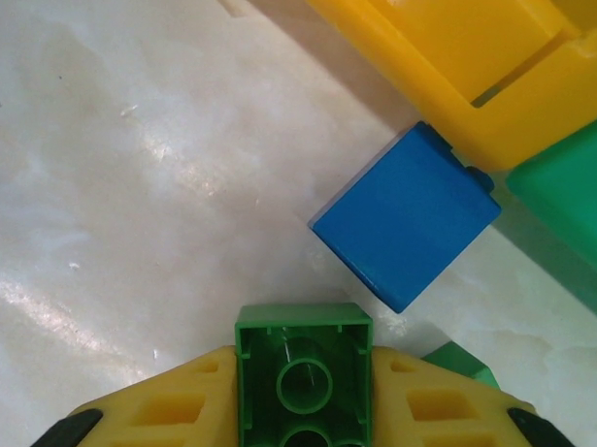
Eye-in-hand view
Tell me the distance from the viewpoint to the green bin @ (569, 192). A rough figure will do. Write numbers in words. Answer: seventy-five millimetres
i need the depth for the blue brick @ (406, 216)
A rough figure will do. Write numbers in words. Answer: ninety-five millimetres
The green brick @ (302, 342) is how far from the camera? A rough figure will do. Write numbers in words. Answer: ninety-one millimetres
